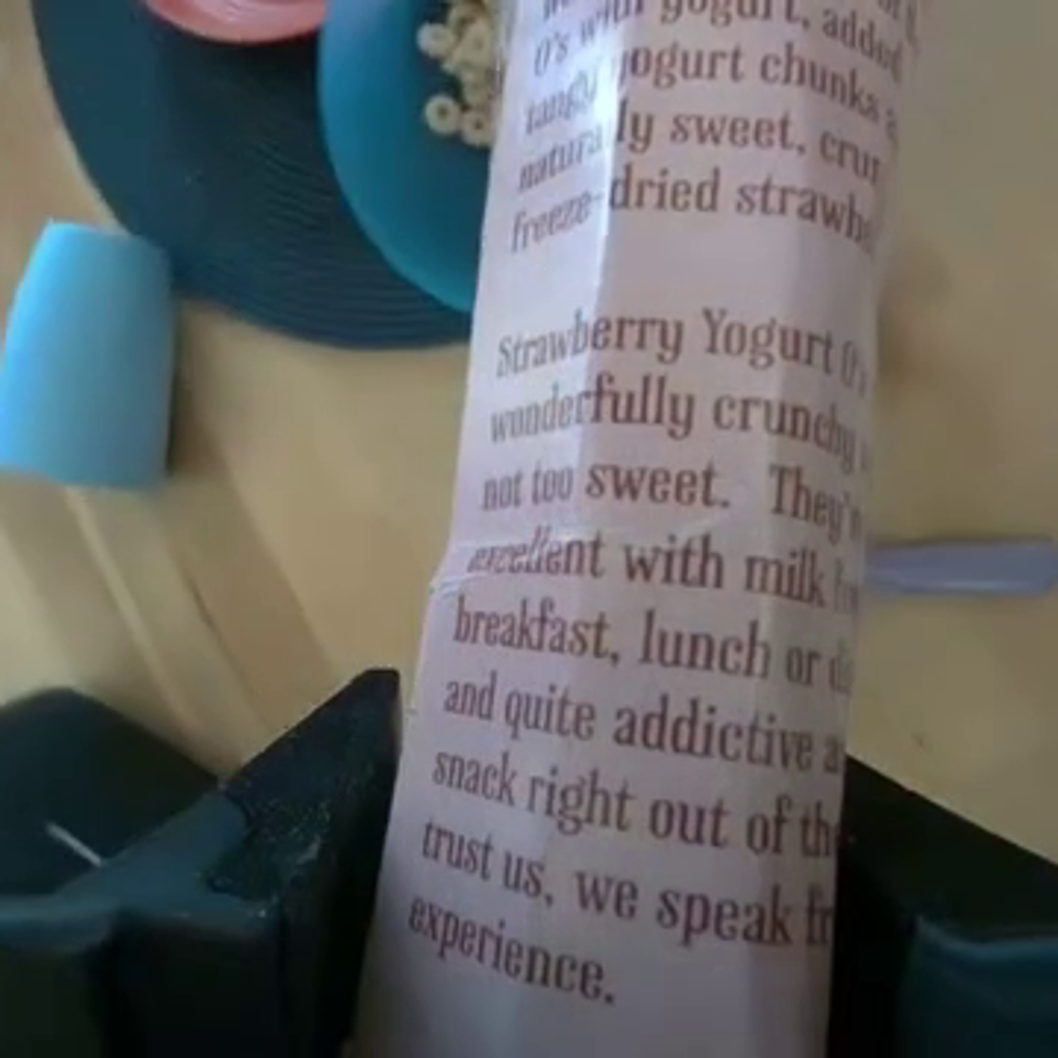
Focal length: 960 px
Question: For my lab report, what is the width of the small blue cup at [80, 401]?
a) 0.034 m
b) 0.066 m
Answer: b) 0.066 m

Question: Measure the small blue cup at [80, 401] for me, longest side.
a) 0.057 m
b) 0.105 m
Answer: b) 0.105 m

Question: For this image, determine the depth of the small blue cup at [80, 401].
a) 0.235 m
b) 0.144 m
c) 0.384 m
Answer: c) 0.384 m

